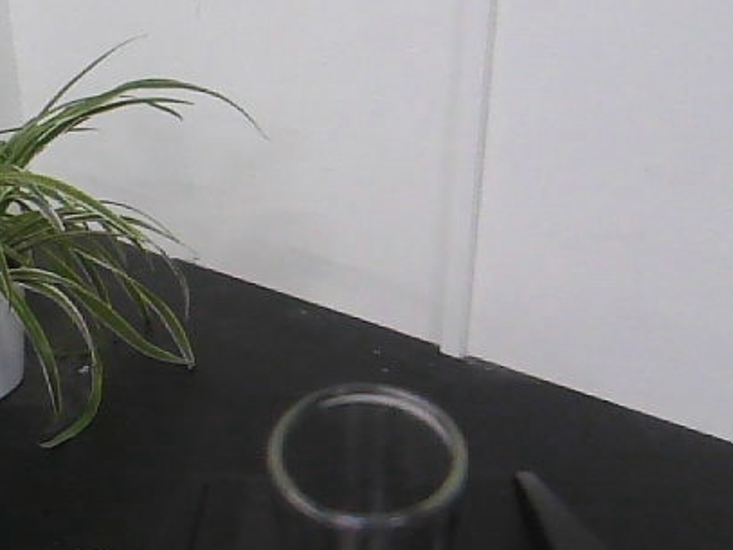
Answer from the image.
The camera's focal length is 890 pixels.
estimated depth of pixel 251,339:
38.3 in.
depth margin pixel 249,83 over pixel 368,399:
36.2 in.
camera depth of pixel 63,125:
32.2 in.
